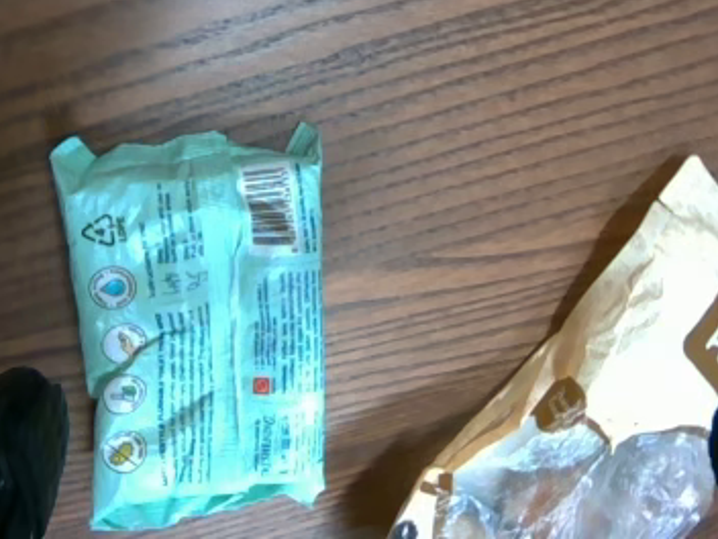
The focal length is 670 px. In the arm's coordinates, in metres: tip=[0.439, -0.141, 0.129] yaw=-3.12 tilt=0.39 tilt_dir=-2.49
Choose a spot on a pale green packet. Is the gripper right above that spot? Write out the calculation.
Pale green packet: at (192, 211)
Spot straight below the gripper: (252, 204)
Error right in the image ≈ -0.017 m
Error up in the image ≈ -0.001 m
Image right, in the arm's axes = (cos(yaw), sin(yaw)) = (cos(-3.12), sin(-3.12)) = (-1.000, -0.022)
Image up, in the arm's axes = (-sin(yaw), cos(yaw)) = (0.022, -1.000)
Move = error right × image right + error up × image up = -0.017 × (-1.000, -0.022) + (-0.001) × (0.022, -1.000) = (0.017, 0.001) m
Goal = tip + move = (0.439, -0.141) + (0.017, 0.001) = (0.456, -0.140) m
Distance to move = √(0.017² + 0.001²) = 0.017 m
Lined up (within 0.02 m)? 0.017 < 0.02, so yes
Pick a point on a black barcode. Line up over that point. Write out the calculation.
Black barcode: at (270, 199)
Spot straight below the gripper: (252, 204)
Error right in the image ≈ 0.005 m
Error up in the image ≈ 0.001 m
Image right, in the arm's axes = (cos(yaw), sin(yaw)) = (cos(-3.12), sin(-3.12)) = (-1.000, -0.022)
Image up, in the arm's axes = (-sin(yaw), cos(yaw)) = (0.022, -1.000)
Move = error right × image right + error up × image up = 0.005 × (-1.000, -0.022) + 0.001 × (0.022, -1.000) = (-0.005, -0.001) m
Goal = tip + move = (0.439, -0.141) + (-0.005, -0.001) = (0.434, -0.142) m
Distance to move = √((-0.005)² + (-0.001)²) = 0.005 m
Lined up before the move (within 0.02 m)? 0.005 < 0.02, so yes
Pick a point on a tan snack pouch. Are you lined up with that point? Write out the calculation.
Tan snack pouch: at (682, 321)
Spot straight below the gripper: (252, 204)
Error right in the image ≈ 0.162 m
Error up in the image ≈ -0.059 m
Image right, in the arm's axes = (cos(yaw), sin(yaw)) = (cos(-3.12), sin(-3.12)) = (-1.000, -0.022)
Image up, in the arm's axes = (-sin(yaw), cos(yaw)) = (0.022, -1.000)
Move = error right × image right + error up × image up = 0.162 × (-1.000, -0.022) + (-0.059) × (0.022, -1.000) = (-0.163, 0.055) m
Goal = tip + move = (0.439, -0.141) + (-0.163, 0.055) = (0.276, -0.086) m
Distance to move = √((-0.163)² + 0.055²) = 0.172 m
Lined up (within 0.02 m)? 0.172 ≥ 0.02, so no
